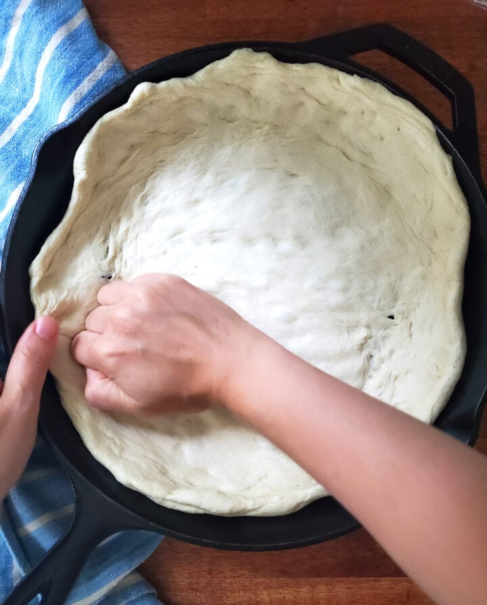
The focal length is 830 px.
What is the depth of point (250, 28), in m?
0.587
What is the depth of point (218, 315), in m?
0.495
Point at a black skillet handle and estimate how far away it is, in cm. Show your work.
Position in the image: (418, 65)
Endpoints: (346, 31), (476, 122)
Size in pixels = sqrt((476 - 346)^2 + (122 - 31)^2) = 159 px
Physical size ≈ 9.9 cm
Distance = focal length * physical size / size in pixels = 830 * 9.9 / 159 = 51.7 cm
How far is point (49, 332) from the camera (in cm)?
48.1
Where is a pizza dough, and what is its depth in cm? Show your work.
Position in the image: (271, 252)
Endpoints: (126, 482), (373, 83)
Size in pixels = sqrt((373 - 126)^2 + (482 - 83)^2) = 469 px
Physical size ≈ 31.1 cm
Distance = focal length * physical size / size in pixels = 830 * 31.1 / 469 = 55.0 cm
